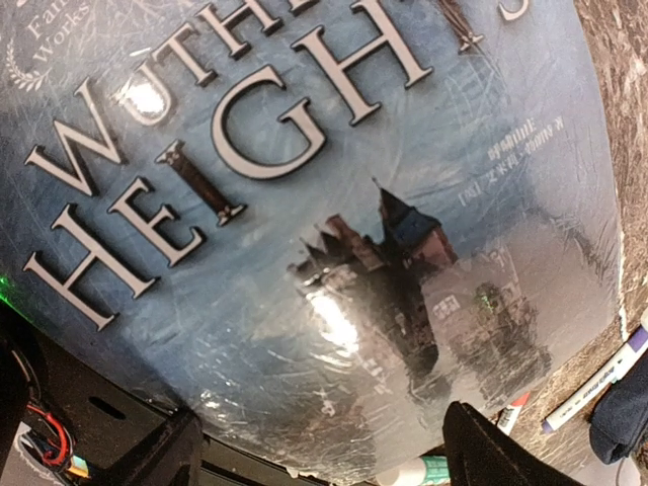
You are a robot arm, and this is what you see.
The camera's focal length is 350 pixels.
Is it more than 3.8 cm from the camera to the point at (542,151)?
yep
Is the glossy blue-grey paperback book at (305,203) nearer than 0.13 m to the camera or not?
yep
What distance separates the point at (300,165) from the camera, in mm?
58 mm
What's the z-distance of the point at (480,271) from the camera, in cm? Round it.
8 cm
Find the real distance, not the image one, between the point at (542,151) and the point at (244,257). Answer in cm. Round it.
7 cm
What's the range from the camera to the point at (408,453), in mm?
126 mm
